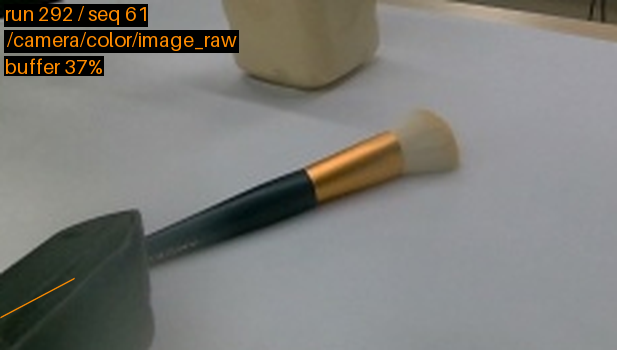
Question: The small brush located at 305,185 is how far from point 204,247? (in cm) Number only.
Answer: 5.0

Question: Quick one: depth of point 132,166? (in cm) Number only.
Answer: 31.8

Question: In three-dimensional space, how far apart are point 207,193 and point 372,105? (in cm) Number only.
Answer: 11.8

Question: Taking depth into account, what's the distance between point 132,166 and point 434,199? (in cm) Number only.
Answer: 16.1

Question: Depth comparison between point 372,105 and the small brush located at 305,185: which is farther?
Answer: point 372,105

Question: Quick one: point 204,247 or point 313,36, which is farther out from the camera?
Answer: point 313,36

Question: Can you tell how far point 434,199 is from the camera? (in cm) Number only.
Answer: 26.0

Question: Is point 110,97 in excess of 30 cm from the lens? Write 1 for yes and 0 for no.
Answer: 1

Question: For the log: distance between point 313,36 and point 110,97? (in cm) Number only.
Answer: 14.6

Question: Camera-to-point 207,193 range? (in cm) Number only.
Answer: 28.6

